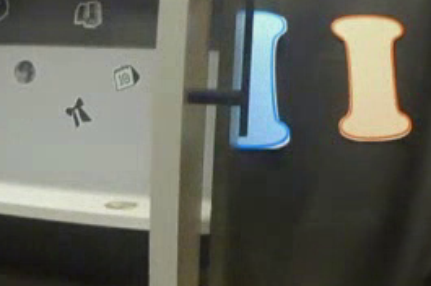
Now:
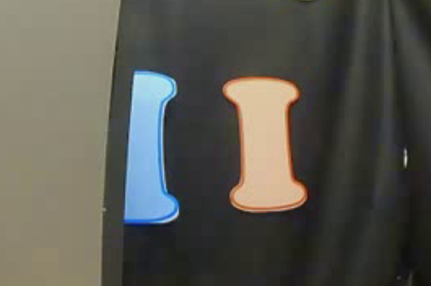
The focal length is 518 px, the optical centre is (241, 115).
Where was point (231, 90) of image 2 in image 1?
[339, 27]
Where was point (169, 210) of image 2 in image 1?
[281, 137]
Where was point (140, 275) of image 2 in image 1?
[253, 196]
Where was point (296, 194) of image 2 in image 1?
[402, 124]
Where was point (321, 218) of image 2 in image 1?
[427, 145]
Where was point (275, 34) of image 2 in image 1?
out of view
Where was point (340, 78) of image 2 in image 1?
out of view
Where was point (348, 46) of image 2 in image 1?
out of view
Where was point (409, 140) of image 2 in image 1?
out of view
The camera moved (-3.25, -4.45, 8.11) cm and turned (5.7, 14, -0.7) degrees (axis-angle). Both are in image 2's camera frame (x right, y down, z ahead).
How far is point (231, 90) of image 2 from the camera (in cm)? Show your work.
In image 1: (339, 27)
Lens distortion: too large to triangulate
Depth by eye ≈ 98.9 cm
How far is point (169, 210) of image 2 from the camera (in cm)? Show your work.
In image 1: (281, 137)
Lens distortion: too large to triangulate
Depth by eye ≈ 85.9 cm
